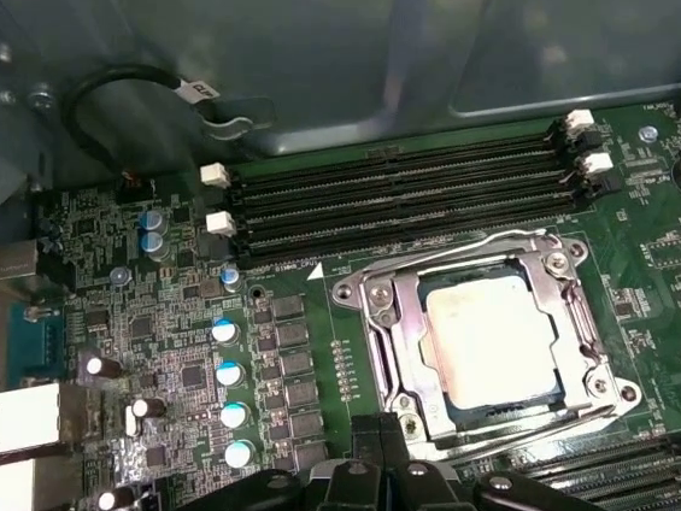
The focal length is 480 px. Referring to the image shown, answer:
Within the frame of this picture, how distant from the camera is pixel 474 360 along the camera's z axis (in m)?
0.17

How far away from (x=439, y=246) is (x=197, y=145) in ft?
0.33

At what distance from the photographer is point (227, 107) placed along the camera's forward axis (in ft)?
0.56

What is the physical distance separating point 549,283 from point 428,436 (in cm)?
7.2

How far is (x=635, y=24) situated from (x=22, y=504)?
24.6 cm

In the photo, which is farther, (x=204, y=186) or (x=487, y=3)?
(x=204, y=186)

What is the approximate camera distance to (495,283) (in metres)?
0.17

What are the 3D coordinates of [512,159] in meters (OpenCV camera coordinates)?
(0.073, -0.040, 0.200)

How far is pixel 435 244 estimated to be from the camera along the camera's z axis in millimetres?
188

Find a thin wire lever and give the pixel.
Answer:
(471, 246)

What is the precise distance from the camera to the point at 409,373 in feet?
0.55

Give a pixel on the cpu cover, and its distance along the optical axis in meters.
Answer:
[387,344], 0.170 meters

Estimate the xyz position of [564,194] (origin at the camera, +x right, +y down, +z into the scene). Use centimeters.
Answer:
(9.3, -2.5, 19.5)

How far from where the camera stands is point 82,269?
0.596ft

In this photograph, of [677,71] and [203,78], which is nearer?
[203,78]

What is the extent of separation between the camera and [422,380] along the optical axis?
6.49 inches

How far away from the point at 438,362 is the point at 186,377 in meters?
0.09

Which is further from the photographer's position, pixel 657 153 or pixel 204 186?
pixel 657 153

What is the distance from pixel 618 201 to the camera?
0.20 metres
